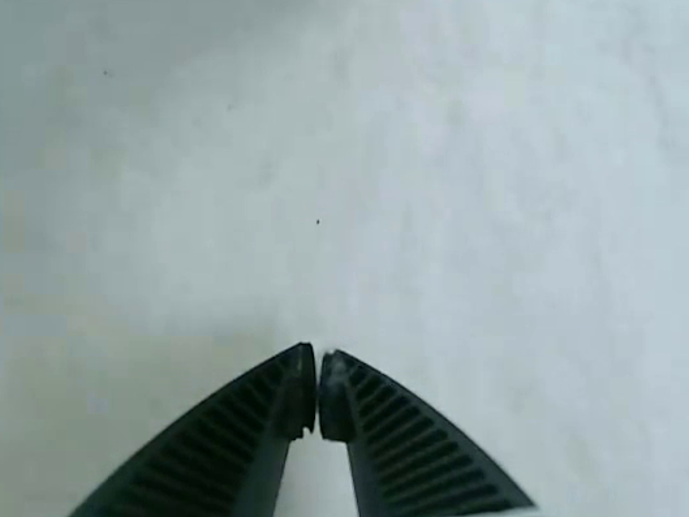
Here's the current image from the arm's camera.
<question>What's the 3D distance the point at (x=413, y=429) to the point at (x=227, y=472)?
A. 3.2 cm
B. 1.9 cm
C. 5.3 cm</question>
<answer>A</answer>
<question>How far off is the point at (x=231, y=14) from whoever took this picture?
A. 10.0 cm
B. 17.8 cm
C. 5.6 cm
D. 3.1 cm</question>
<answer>B</answer>
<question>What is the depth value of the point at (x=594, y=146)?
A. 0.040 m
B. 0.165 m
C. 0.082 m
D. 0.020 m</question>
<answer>B</answer>
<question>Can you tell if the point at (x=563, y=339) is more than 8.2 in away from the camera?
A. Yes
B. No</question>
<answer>B</answer>
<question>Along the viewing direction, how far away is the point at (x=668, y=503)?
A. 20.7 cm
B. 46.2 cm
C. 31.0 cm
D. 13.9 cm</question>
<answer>D</answer>
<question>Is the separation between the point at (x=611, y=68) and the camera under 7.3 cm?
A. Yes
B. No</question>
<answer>B</answer>
